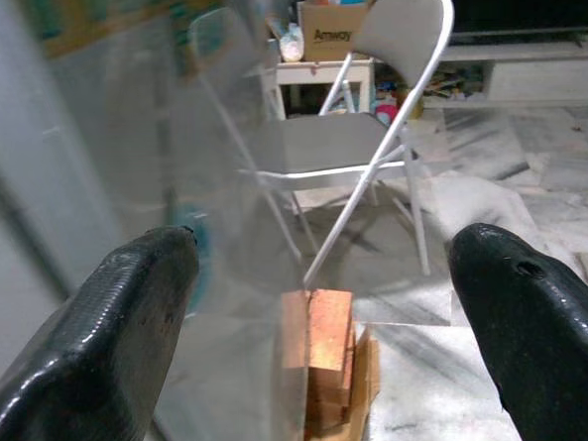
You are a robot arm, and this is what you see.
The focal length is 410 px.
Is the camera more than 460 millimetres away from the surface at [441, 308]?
Yes
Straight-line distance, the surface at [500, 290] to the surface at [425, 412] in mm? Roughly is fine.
Approx. 908 millimetres
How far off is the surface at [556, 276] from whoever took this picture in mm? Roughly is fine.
Approx. 69 millimetres
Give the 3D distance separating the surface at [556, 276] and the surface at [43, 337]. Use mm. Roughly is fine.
Approx. 84 millimetres
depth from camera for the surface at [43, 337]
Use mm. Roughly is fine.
Approx. 60 millimetres
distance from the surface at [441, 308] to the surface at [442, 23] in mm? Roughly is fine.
Approx. 694 millimetres
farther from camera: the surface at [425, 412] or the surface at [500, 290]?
The surface at [425, 412]
